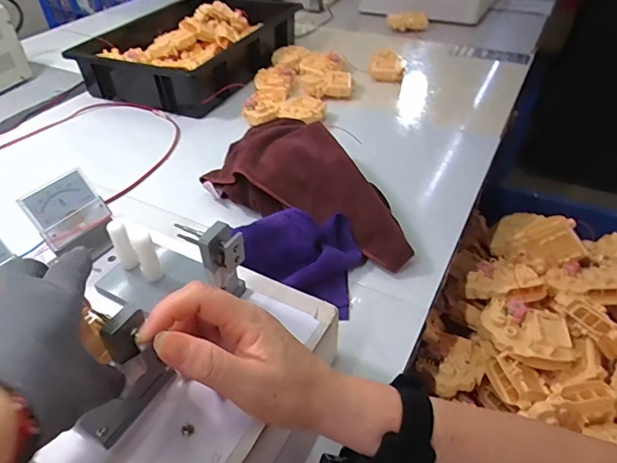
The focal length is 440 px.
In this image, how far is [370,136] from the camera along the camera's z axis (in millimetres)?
748

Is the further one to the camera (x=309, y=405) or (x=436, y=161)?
(x=436, y=161)

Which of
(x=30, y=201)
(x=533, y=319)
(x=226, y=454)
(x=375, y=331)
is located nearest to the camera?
(x=226, y=454)

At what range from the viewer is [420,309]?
1.534 ft

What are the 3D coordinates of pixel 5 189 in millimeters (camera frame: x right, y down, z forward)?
(-460, -64, 645)

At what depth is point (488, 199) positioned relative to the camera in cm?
81.4

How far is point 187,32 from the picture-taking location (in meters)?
0.964

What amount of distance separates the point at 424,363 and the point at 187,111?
23.63 inches

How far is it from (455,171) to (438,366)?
1.038ft

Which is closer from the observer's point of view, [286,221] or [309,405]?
[309,405]

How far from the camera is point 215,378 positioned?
0.798 feet

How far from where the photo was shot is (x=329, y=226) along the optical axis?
51.5 cm

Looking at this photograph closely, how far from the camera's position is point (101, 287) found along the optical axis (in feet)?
1.274

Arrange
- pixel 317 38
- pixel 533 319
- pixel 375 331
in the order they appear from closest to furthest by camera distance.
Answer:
pixel 375 331 < pixel 533 319 < pixel 317 38

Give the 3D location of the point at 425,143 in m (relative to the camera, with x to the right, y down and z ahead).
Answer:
(0.193, -0.146, 0.741)

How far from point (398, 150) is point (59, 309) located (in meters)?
0.599

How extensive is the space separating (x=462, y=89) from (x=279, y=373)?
1.116m

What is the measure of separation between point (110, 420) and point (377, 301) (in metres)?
0.285

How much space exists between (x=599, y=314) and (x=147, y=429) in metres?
0.496

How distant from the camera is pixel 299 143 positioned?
0.580 m

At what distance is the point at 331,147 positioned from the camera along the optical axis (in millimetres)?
572

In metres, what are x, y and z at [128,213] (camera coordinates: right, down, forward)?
(-0.252, -0.026, 0.604)

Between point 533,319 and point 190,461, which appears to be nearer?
point 190,461
